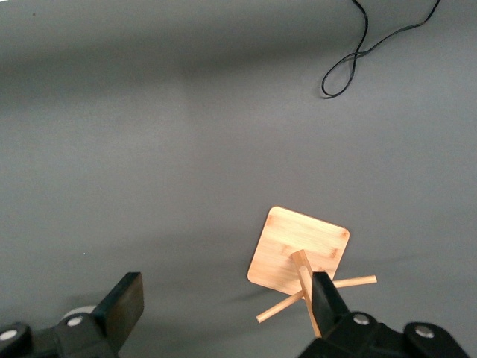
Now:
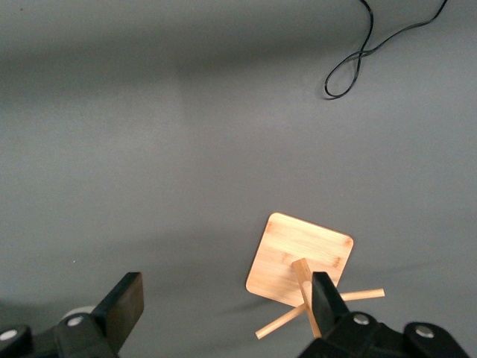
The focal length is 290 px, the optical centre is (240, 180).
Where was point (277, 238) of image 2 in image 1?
[277, 230]
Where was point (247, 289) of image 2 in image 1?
[249, 279]
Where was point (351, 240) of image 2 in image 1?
[347, 232]
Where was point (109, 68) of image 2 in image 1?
[116, 70]
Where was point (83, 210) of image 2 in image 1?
[93, 205]
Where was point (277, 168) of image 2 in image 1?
[277, 164]
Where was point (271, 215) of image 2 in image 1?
[271, 209]
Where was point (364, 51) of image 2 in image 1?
[359, 52]
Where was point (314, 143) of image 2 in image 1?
[312, 140]
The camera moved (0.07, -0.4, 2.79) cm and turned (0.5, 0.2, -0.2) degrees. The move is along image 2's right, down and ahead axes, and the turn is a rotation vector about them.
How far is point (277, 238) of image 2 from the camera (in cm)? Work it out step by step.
Same point in image 1: (277, 230)
Lens distortion: small
Corrected for the turn = (277, 230) rotated by (-0.5, -0.2, 0.2) degrees = (276, 233)
Disparity in y = 233 - 238 = -5 px, too small to triangulate
Depth by eye ~ 53.2 cm
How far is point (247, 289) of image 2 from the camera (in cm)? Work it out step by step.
Same point in image 1: (249, 279)
Lens distortion: small
Corrected for the turn = (249, 279) rotated by (-0.5, -0.2, 0.2) degrees = (248, 282)
Disparity in y = 282 - 289 = -7 px, too small to triangulate
Depth by eye ~ 54.9 cm
